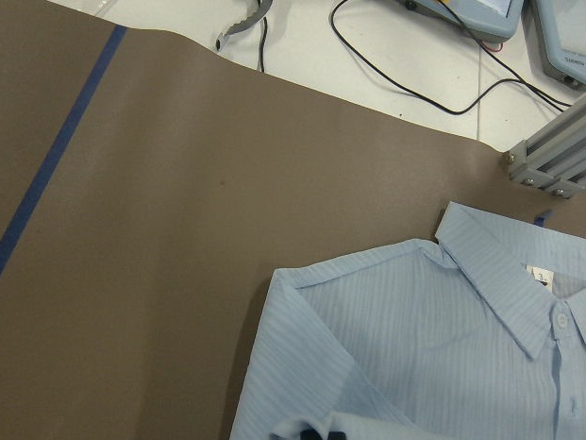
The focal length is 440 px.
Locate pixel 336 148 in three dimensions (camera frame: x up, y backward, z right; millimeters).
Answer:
(61, -376, 37)

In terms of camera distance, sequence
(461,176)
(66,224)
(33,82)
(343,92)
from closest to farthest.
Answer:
(66,224) < (33,82) < (461,176) < (343,92)

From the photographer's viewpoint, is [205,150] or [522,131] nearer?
[205,150]

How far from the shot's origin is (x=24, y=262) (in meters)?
0.282

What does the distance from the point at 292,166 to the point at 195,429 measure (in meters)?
0.203

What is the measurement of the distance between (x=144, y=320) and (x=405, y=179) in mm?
238

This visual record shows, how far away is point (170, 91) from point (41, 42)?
0.349ft

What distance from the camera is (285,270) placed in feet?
1.058

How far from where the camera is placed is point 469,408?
1.033 ft

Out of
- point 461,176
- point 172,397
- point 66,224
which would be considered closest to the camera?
point 172,397

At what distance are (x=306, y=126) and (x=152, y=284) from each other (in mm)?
183

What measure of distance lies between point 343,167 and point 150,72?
0.583 ft

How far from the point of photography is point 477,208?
38.7cm

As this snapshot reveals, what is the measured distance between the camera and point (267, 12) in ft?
1.825

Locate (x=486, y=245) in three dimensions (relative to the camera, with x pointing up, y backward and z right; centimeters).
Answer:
(-2.2, -37.0, 16.3)

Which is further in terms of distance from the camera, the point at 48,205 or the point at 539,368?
the point at 539,368

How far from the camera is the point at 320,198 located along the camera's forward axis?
354mm

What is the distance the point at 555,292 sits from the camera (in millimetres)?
372

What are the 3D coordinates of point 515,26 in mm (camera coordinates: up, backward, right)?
(273, -619, 314)

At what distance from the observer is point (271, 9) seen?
560mm

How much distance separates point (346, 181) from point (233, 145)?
97mm

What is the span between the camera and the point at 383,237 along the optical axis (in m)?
0.354

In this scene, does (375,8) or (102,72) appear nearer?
(102,72)
